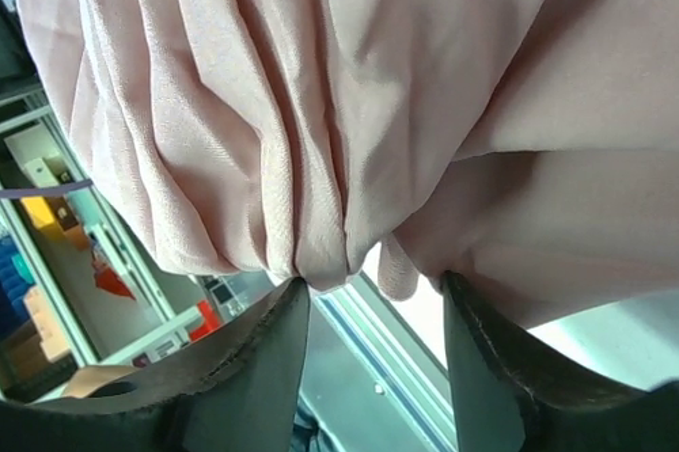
Would the gripper have to move left or right to meet the pink cloth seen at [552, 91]?
=> right
